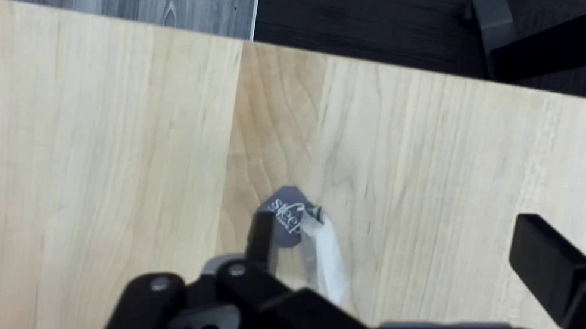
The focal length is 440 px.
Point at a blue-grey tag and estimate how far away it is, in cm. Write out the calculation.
Pixel: (286, 204)
Endpoints: (270, 197), (300, 232)
Apparent span = sqrt((300 - 270)^2 + (232 - 197)^2) = 46 px
True span: about 2.4 cm
Depth = focal length * true span / apparent span = 440 * 2.4 / 46 = 23.0 cm
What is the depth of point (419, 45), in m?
1.078
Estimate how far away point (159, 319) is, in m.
0.094
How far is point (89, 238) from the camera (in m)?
0.221
